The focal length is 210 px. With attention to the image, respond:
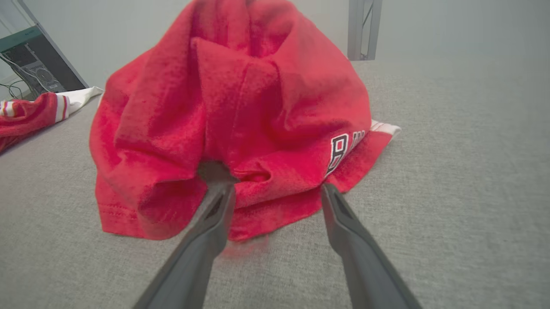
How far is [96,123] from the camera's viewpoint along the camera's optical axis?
0.478 ft

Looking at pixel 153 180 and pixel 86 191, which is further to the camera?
pixel 86 191

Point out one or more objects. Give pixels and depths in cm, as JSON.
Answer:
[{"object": "garment", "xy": [240, 98], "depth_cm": 9.9}]

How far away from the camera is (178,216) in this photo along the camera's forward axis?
12.9 cm

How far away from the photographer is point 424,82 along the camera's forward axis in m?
0.214

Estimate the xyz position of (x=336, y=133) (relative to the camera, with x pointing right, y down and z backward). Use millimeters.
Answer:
(36, -11, -121)

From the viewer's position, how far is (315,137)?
120 millimetres

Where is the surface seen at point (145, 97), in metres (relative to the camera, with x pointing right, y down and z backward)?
(-0.064, -0.028, -0.106)

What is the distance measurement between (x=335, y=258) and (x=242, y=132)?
0.260 ft

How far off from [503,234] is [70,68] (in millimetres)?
1161

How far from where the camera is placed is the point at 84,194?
17.6 centimetres

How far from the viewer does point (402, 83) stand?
0.219 m

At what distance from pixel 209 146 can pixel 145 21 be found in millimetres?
694

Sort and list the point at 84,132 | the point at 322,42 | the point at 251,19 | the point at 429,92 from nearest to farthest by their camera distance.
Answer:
1. the point at 251,19
2. the point at 322,42
3. the point at 429,92
4. the point at 84,132

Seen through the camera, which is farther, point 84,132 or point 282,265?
point 84,132

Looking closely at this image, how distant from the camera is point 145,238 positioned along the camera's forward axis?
133 millimetres

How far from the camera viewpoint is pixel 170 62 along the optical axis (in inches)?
3.98

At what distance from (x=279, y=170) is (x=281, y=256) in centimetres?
4.5
